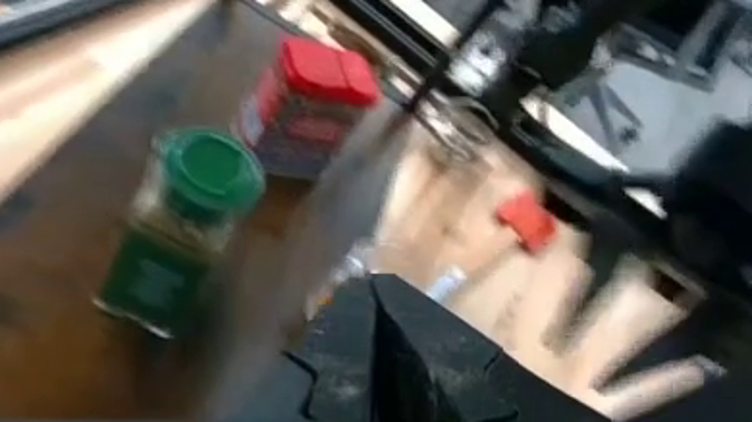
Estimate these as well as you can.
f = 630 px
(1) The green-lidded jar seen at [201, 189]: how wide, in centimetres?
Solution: I'd say 4.2 centimetres.
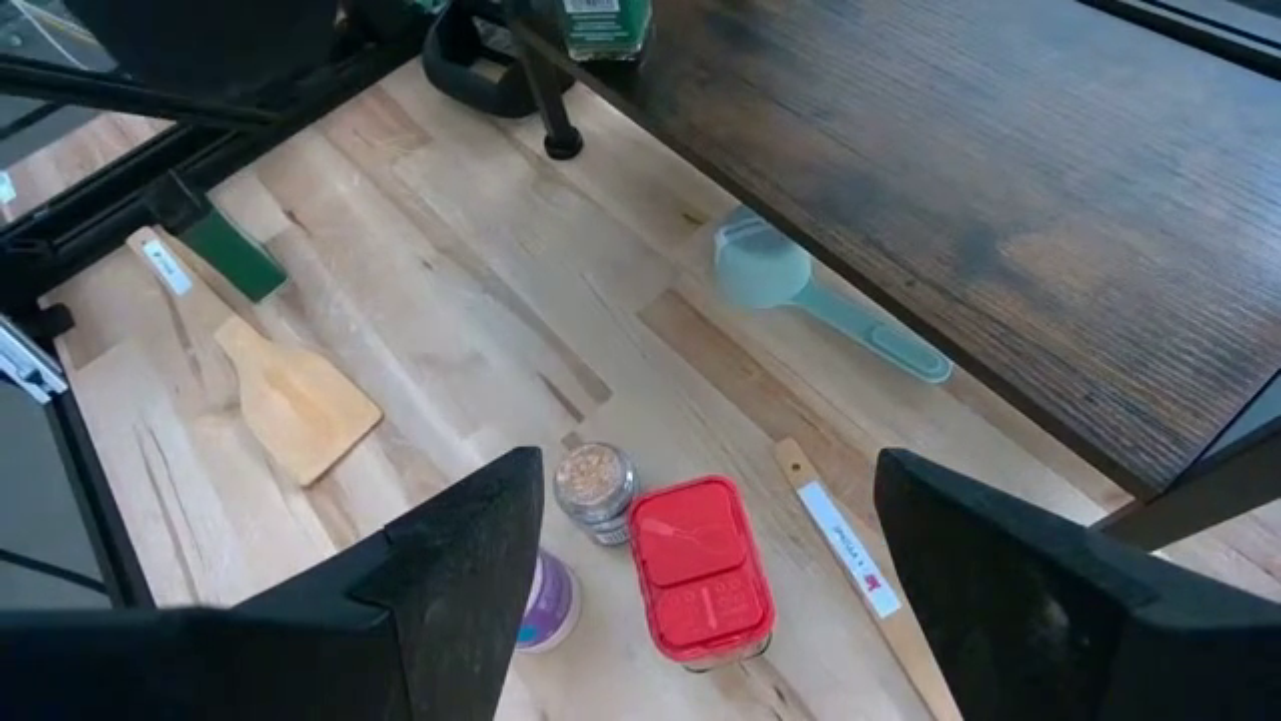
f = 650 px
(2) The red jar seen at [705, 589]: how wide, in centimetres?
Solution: I'd say 4.7 centimetres.
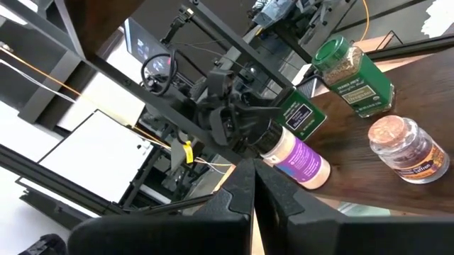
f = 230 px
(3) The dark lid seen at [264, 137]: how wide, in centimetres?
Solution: I'd say 5.5 centimetres.
